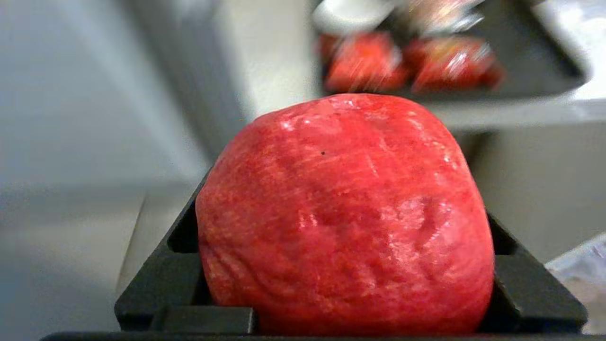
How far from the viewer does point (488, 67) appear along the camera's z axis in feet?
1.146

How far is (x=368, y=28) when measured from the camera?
1.403 ft

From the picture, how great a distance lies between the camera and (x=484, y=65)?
1.146ft

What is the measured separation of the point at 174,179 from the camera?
361 millimetres

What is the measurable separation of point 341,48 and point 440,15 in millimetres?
135

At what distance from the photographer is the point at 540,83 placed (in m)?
0.362

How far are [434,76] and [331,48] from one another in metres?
0.143

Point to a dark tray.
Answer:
[535,67]

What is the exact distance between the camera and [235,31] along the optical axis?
45.7cm

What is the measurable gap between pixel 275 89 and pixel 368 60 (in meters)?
0.119

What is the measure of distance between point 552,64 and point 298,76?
316 millimetres

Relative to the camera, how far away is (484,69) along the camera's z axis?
13.67 inches

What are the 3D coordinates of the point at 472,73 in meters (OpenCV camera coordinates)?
(0.191, -0.112, 0.346)

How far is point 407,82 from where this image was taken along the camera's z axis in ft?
1.180

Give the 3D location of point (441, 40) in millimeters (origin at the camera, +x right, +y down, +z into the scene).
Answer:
(170, -164, 379)
